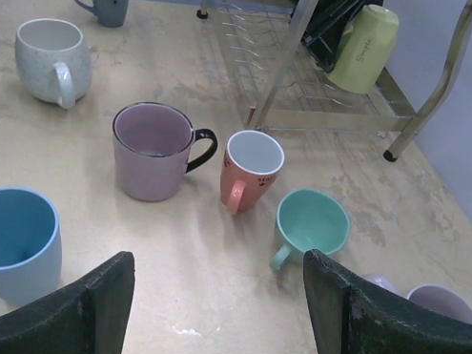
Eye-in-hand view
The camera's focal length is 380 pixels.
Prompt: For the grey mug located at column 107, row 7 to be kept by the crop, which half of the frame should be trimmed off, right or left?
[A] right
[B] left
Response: [A] right

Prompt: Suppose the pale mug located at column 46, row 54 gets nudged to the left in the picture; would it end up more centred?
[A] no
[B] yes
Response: [A] no

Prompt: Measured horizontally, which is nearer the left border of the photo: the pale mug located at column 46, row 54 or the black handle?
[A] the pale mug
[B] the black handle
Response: [A] the pale mug

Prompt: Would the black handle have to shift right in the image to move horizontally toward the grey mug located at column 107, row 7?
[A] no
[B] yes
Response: [A] no

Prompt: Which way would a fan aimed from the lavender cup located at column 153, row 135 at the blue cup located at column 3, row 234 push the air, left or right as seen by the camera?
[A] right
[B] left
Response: [B] left

